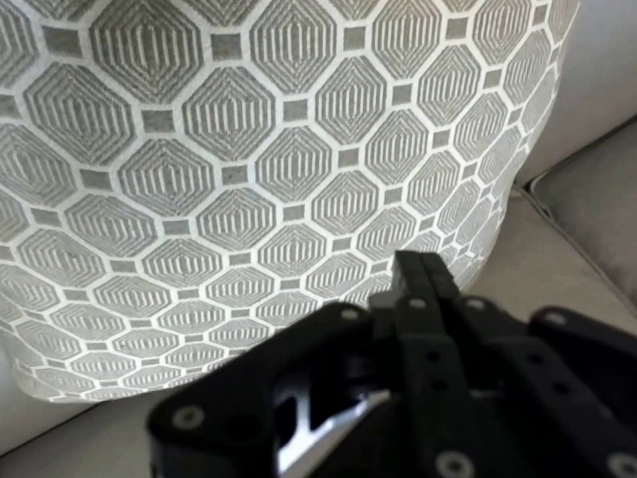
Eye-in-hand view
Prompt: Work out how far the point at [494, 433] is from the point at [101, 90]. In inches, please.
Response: 8.2 inches.

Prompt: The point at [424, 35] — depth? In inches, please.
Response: 10.4 inches.

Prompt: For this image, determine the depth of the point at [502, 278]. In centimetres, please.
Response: 54.9 centimetres.

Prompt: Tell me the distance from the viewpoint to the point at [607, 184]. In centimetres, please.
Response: 59.1 centimetres.

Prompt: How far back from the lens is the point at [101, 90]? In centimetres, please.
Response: 21.7 centimetres.

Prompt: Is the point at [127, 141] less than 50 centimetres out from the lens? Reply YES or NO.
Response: YES.

